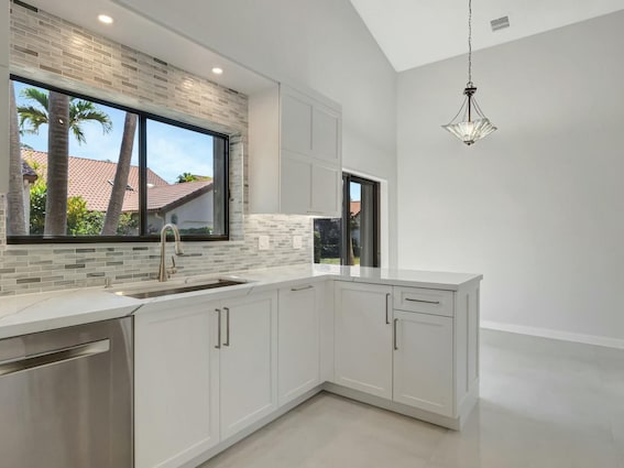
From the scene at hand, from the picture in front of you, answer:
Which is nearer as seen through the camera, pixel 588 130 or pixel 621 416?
pixel 621 416

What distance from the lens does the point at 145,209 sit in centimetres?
257

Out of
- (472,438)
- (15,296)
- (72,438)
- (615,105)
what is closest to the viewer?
(72,438)

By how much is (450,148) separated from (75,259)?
4665mm

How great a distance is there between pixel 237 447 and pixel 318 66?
3.51 m

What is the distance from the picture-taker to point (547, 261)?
4.51 metres

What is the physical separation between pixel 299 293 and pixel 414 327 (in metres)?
0.80

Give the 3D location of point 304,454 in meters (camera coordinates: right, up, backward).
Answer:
(-0.04, -1.25, -2.14)

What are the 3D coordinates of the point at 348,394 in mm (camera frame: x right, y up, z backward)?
(274, -1214, -2852)

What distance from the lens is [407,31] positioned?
482 cm

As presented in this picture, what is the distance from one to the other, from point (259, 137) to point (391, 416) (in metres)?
2.34

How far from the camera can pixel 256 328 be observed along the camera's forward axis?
228 cm

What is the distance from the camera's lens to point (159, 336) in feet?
5.76

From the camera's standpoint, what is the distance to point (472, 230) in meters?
5.03

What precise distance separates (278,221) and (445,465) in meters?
2.27

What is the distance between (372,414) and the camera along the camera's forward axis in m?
2.61

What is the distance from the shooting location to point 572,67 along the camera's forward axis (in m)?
4.36

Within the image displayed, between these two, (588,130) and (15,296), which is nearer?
(15,296)

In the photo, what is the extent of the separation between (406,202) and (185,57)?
3856 millimetres

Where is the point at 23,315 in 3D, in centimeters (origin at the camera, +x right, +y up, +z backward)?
(-110, -31, -142)

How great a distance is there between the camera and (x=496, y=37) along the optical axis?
4.70 m

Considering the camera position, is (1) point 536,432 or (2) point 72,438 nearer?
(2) point 72,438

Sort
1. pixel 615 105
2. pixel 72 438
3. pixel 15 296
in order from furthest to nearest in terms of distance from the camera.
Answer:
pixel 615 105
pixel 15 296
pixel 72 438
